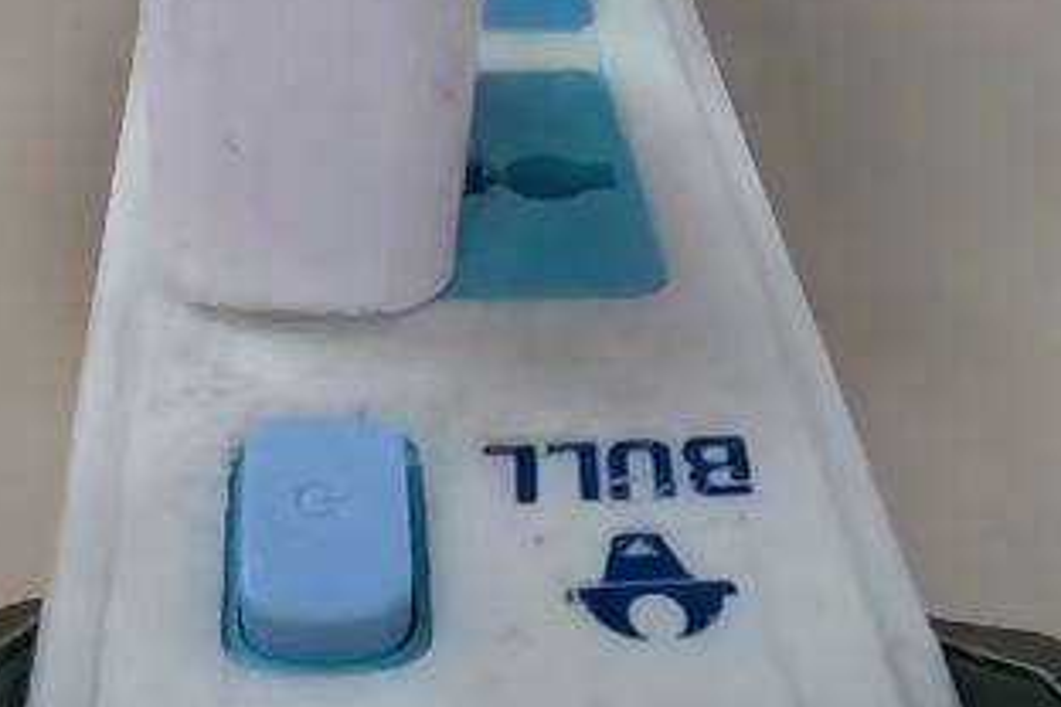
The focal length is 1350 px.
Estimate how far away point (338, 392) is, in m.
0.092
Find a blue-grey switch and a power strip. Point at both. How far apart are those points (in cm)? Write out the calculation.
Blue-grey switch: pixel (324, 562), depth ~ 7.9 cm
Power strip: pixel (491, 657), depth ~ 7.9 cm
Offset across the image ~ 1.1 cm
Depth offset = 7.9 - 7.9 = 0.0 cm
Distance = sqrt(offset across the image**2 + depth offset**2) = sqrt(1.1**2 + 0.0**2) = 1.1 cm
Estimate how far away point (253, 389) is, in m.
0.092
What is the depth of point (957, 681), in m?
0.082
